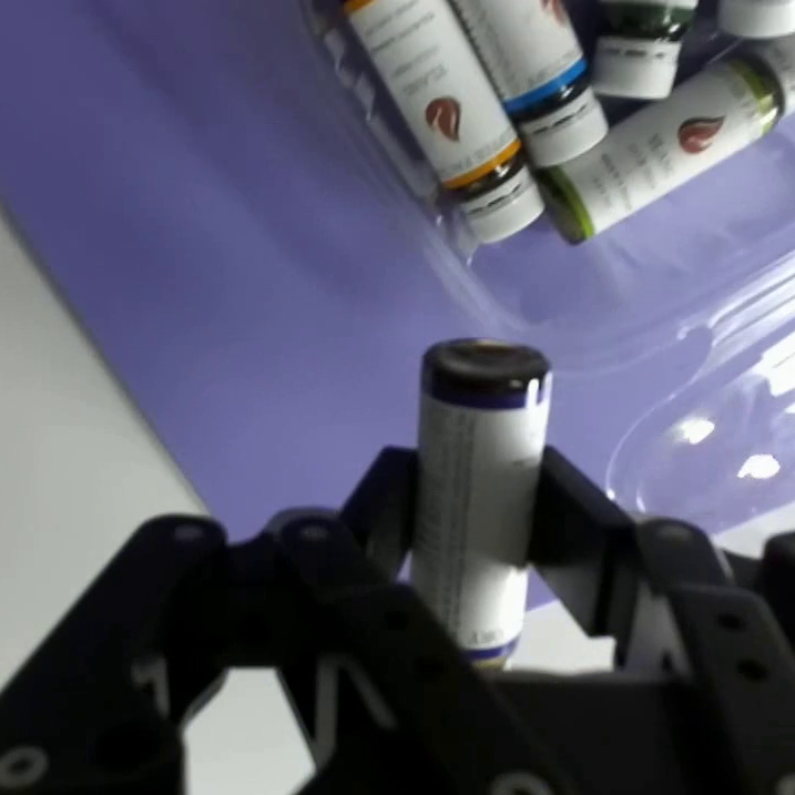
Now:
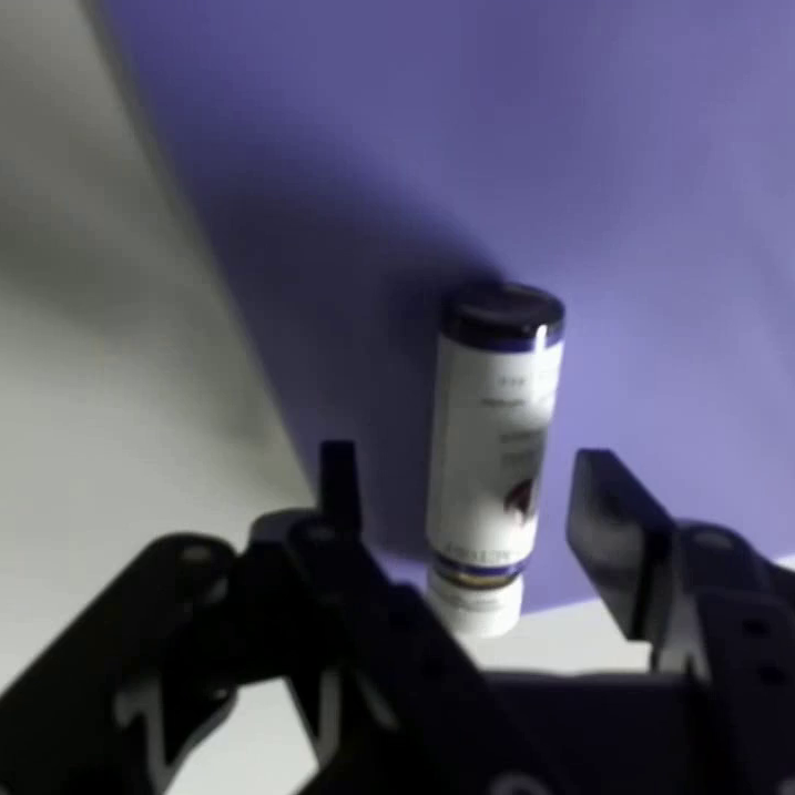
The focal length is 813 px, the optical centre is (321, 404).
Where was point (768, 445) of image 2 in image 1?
hidden
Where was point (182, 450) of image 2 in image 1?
hidden
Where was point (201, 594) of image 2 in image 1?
on the gripper
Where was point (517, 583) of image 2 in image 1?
hidden
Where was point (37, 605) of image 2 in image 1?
hidden
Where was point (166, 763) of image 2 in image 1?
on the gripper
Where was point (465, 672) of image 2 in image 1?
on the gripper
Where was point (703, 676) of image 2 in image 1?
on the gripper
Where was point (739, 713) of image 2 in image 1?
on the gripper
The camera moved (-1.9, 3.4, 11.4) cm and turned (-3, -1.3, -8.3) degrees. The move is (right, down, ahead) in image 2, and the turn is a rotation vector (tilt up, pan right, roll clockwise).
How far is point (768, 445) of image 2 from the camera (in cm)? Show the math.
Same point in image 1: hidden, so can't triangulate
Depth ≈ 18.2 cm
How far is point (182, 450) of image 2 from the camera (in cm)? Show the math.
Same point in image 1: hidden, so can't triangulate
Depth ≈ 19.4 cm
